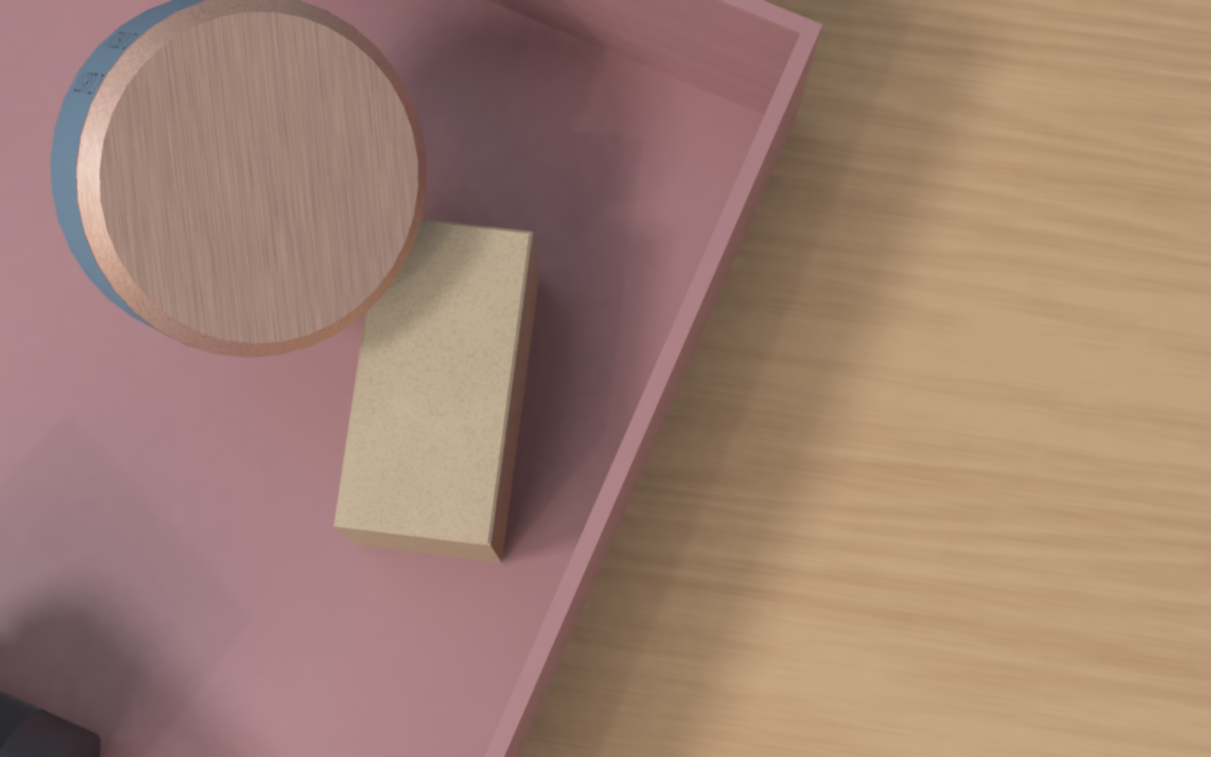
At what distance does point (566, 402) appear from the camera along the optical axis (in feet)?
1.851

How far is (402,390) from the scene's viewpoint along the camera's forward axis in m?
0.514

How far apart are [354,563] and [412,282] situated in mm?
86

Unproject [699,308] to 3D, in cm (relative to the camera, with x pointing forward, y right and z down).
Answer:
(49.7, 2.3, -1.7)

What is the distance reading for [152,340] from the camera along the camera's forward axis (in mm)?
568

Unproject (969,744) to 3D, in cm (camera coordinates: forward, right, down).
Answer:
(55.0, 9.8, 9.8)

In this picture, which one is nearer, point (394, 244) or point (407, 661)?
point (394, 244)

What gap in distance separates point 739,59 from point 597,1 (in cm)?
4.1

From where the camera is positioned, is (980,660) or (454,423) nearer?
(454,423)

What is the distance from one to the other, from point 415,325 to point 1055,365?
181mm

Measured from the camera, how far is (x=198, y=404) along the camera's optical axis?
0.565m

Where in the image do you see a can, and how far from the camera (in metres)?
(239, 173), 0.472 metres

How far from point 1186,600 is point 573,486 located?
170 millimetres

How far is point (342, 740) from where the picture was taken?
548 mm

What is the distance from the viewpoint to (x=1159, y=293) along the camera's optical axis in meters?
0.572

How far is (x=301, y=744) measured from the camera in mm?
548

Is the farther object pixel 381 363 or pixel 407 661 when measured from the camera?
pixel 407 661

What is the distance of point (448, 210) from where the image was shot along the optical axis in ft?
1.883
